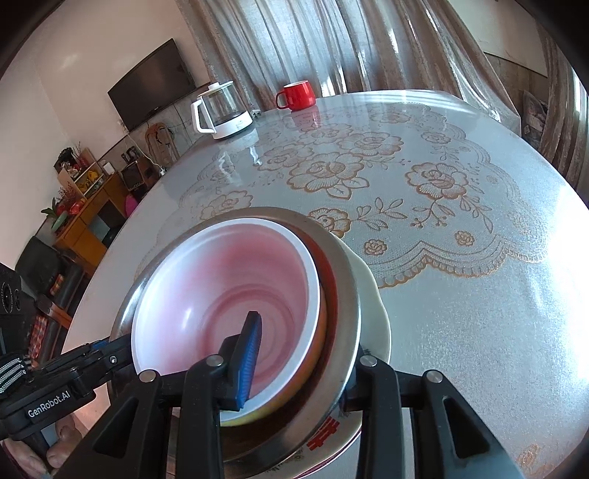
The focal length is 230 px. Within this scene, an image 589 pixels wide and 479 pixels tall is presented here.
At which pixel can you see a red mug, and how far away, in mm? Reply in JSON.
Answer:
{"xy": [296, 95], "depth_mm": 546}

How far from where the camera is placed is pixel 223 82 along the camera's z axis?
1.37 meters

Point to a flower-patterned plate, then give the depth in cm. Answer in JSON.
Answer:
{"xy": [375, 305], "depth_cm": 11.9}

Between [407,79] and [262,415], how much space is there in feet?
6.08

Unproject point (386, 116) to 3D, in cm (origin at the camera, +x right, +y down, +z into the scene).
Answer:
(21.3, -30.9, 39.5)

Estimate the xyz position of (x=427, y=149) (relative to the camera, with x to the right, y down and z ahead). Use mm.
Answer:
(215, -169, 277)

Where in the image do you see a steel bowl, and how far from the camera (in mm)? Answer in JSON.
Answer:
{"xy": [345, 294], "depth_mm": 98}

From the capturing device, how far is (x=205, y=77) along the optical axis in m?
1.37

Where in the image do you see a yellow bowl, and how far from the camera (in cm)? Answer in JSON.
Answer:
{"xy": [243, 420], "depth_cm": 7.5}

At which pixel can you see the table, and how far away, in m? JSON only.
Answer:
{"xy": [479, 313], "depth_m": 0.125}

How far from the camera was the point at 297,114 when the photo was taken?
55.1 centimetres

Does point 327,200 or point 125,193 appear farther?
point 125,193

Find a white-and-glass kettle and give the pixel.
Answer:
[221, 110]

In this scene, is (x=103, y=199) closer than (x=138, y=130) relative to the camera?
No

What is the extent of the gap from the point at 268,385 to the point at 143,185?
2721 mm

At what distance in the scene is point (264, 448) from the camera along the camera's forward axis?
66 millimetres

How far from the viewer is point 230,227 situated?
0.14m

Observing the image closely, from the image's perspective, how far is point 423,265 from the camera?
168 mm

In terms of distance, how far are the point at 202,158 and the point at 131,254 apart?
1.099 ft

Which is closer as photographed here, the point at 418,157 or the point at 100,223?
the point at 418,157

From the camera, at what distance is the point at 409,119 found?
364 millimetres

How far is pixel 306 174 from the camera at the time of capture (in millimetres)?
312

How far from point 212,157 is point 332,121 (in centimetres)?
30.9
